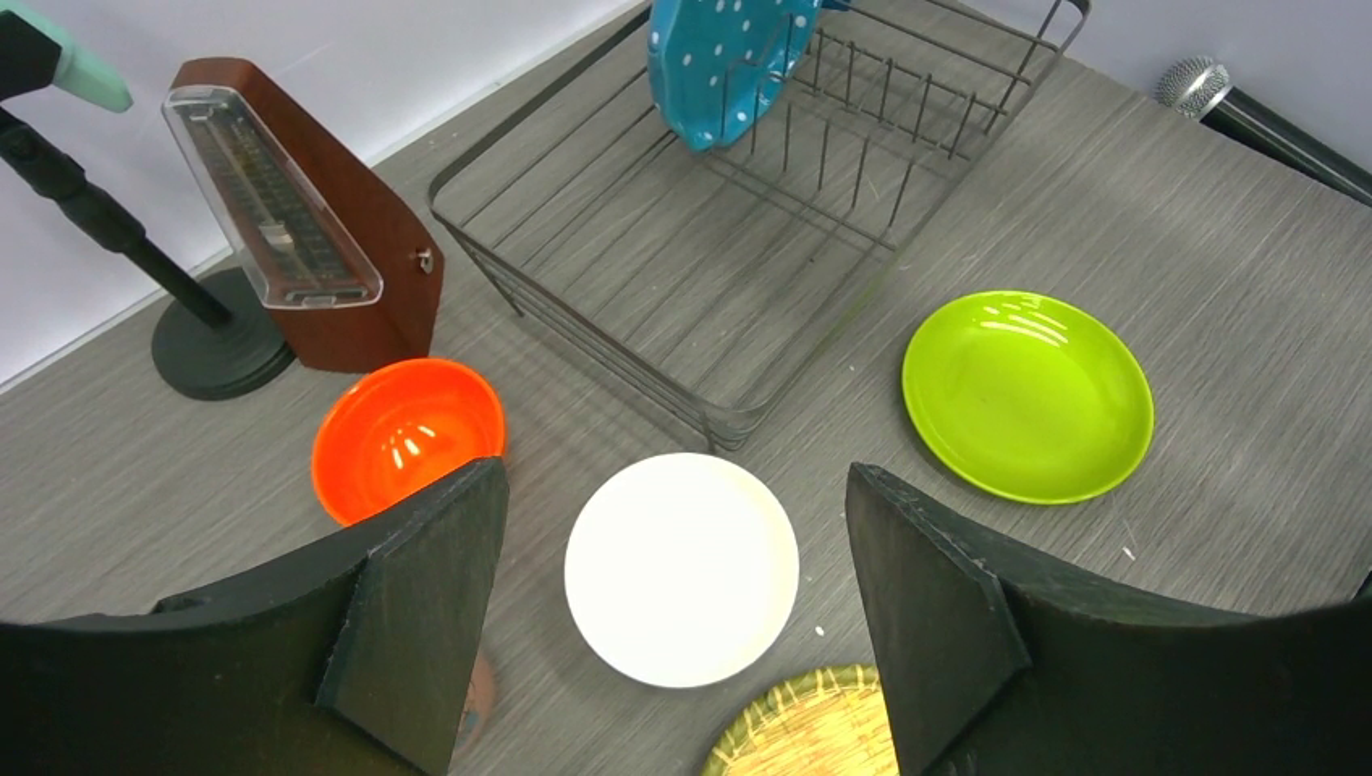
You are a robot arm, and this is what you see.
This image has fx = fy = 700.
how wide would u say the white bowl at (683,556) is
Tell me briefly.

About 4.6 inches.

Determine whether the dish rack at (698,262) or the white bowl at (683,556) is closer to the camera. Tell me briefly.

That's the white bowl.

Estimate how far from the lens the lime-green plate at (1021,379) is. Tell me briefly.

Approximately 17.9 inches.

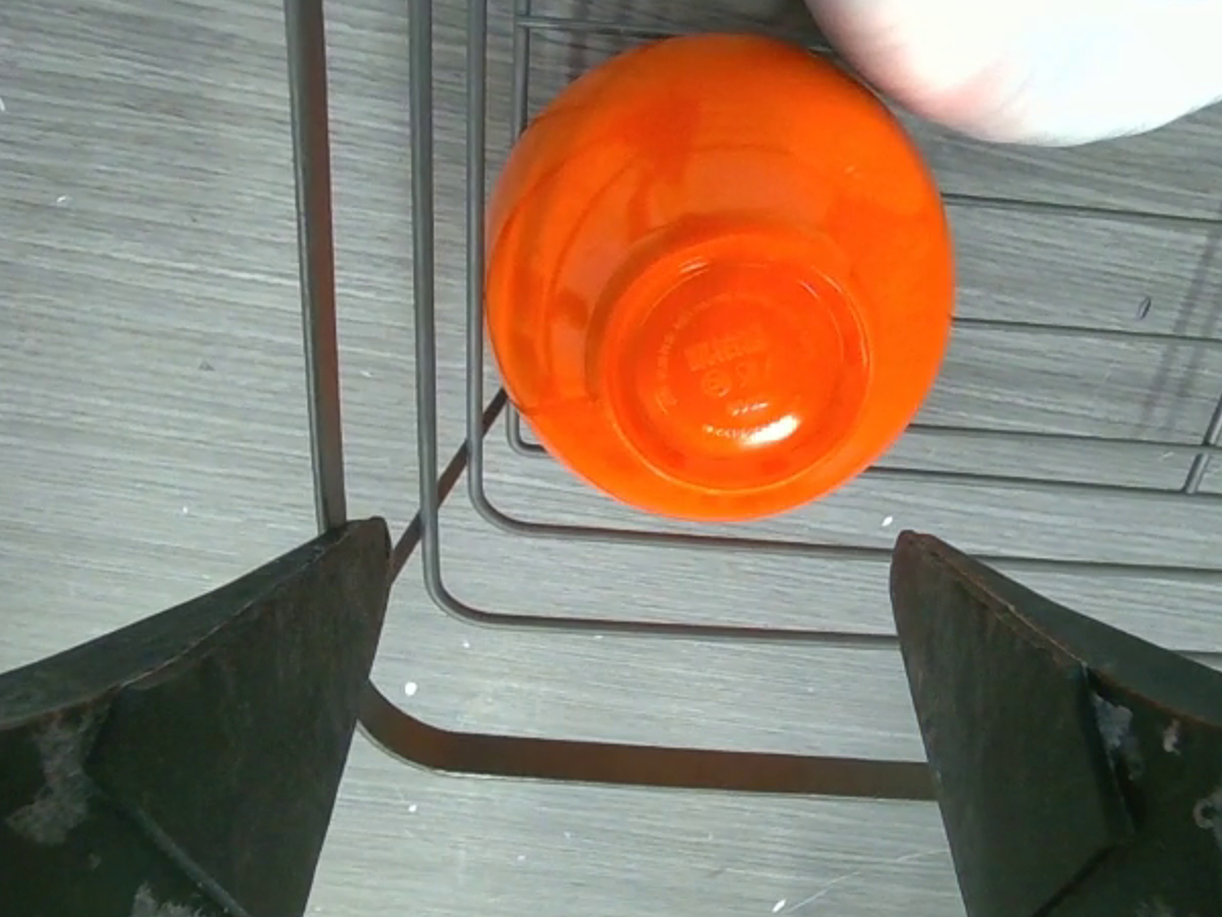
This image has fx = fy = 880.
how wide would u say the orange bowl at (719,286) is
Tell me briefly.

About 3.8 inches.

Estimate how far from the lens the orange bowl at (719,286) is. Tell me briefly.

Approximately 6.3 inches.

